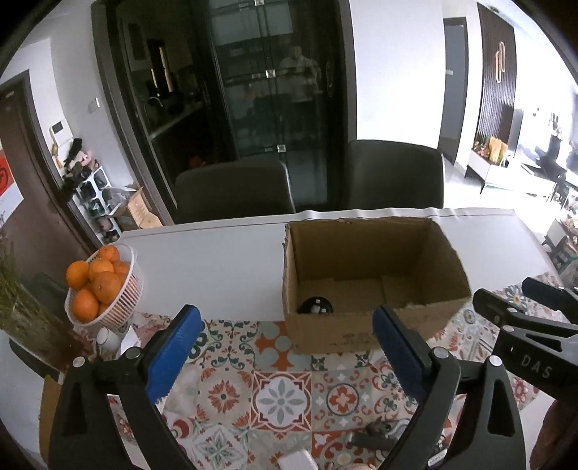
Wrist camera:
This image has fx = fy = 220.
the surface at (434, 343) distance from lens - 0.3 metres
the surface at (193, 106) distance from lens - 2.3 metres
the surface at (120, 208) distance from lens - 1.3 metres
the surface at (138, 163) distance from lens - 1.3 metres
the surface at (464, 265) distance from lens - 0.4 metres
